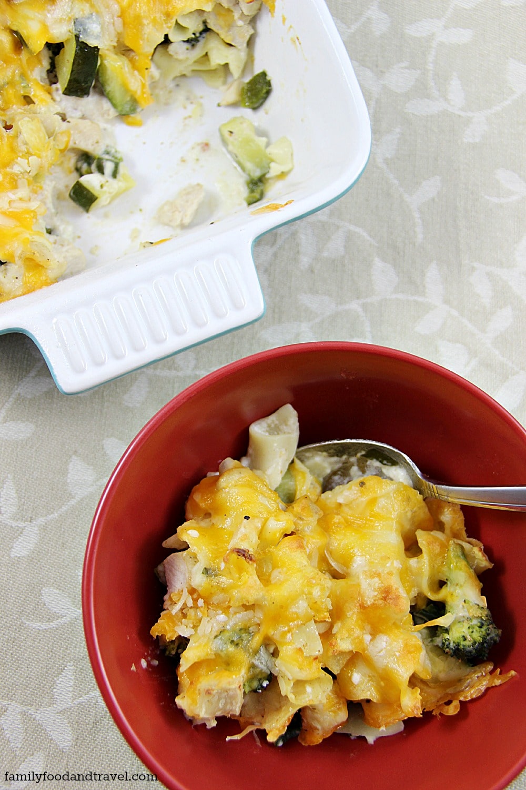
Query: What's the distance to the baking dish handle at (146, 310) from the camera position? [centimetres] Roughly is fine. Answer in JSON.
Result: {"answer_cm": 35}
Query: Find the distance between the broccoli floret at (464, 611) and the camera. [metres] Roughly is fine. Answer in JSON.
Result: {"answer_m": 0.33}
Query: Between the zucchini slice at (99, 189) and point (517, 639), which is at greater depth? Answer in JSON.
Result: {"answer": "zucchini slice at (99, 189)"}
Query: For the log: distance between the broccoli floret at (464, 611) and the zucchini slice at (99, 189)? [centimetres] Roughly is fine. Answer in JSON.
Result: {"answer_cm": 22}
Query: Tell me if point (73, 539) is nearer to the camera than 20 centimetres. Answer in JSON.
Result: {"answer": false}
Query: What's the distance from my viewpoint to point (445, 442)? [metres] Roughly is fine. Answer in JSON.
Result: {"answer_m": 0.35}
